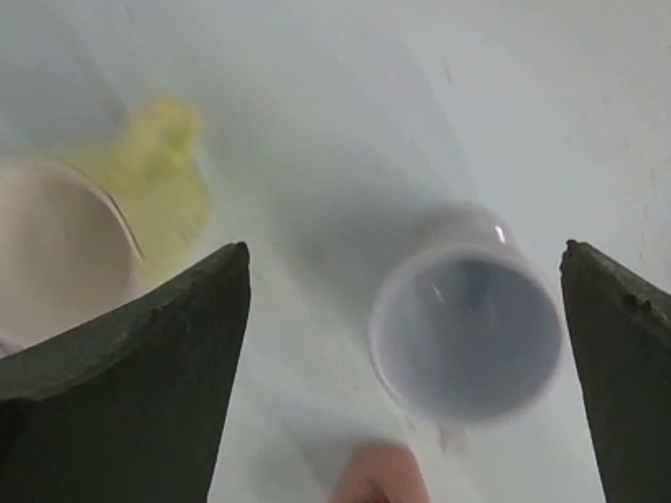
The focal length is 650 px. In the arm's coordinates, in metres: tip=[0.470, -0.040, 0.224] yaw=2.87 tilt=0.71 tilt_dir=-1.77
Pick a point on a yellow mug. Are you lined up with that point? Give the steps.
Yellow mug: at (48, 244)
Where the gripper would land if it went straight down: (431, 141)
Gap right in the image ≈ -0.162 m
Gap up in the image ≈ -0.033 m
Image right, in the arm's axes = (cos(yaw), sin(yaw)) = (cos(2.87), sin(2.87)) = (-0.963, 0.268)
Image up, in the arm's axes = (-sin(yaw), cos(yaw)) = (-0.268, -0.963)
Move = gap right × image right + gap up × image up = -0.162 × (-0.963, 0.268) + (-0.033) × (-0.268, -0.963) = (0.165, -0.012) m
New position = tip + move = (0.470, -0.040) + (0.165, -0.012) = (0.635, -0.052) m
Length of the move = √(0.165² + (-0.012)²) = 0.165 m
Lined up (within 0.02 m)? 0.165 ≥ 0.02, so no
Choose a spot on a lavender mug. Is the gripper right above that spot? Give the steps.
Lavender mug: at (466, 332)
Where the gripper would land if it went straight down: (431, 141)
Gap right in the image ≈ 0.019 m
Gap up in the image ≈ -0.097 m
Image right, in the arm's axes = (cos(yaw), sin(yaw)) = (cos(2.87), sin(2.87)) = (-0.963, 0.268)
Image up, in the arm's axes = (-sin(yaw), cos(yaw)) = (-0.268, -0.963)
Move = gap right × image right + gap up × image up = 0.019 × (-0.963, 0.268) + (-0.097) × (-0.268, -0.963) = (0.008, 0.099) m
New position = tip + move = (0.470, -0.040) + (0.008, 0.099) = (0.478, 0.059) m
Length of the move = √(0.008² + 0.099²) = 0.099 m
Lined up (within 0.02 m)? 0.099 ≥ 0.02, so no
